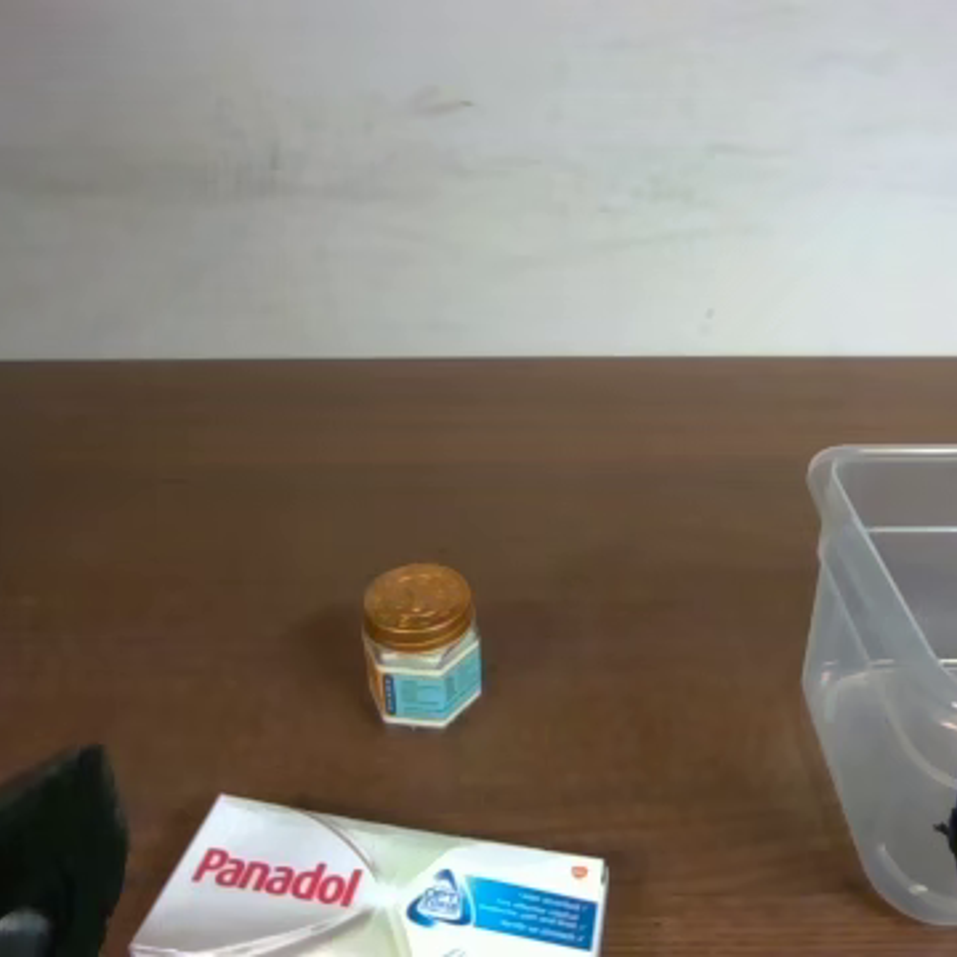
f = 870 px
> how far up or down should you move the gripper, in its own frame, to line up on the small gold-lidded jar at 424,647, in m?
0.113 metres down
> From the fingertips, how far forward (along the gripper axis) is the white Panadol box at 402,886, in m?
0.093 metres
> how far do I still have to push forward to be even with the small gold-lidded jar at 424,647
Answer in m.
0.175 metres
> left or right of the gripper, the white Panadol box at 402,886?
left
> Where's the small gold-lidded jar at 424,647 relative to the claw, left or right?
left
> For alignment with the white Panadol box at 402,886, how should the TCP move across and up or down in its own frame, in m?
0.039 metres left, 0.133 metres down
